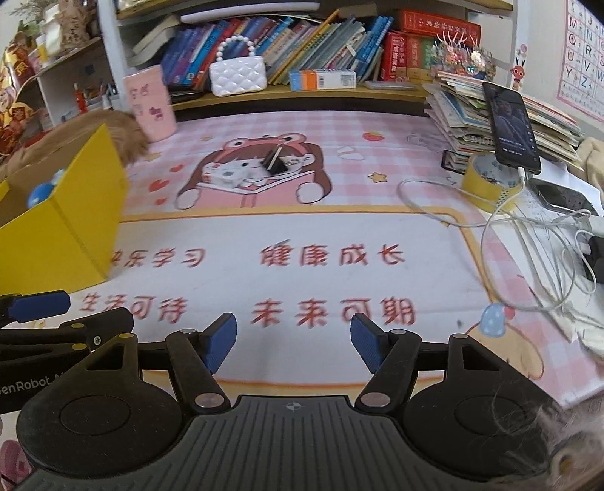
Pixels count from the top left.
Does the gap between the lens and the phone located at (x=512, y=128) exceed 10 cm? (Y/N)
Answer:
Y.
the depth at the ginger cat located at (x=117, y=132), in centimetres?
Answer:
The ginger cat located at (x=117, y=132) sits about 44.5 cm away.
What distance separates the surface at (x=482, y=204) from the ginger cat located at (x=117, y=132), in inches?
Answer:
roughly 24.8 in
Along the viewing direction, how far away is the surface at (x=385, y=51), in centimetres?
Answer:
Approximately 50.2 cm.
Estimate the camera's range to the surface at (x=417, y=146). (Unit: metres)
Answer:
About 0.417 m from the camera.
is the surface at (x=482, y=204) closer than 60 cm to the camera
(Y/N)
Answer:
Y.
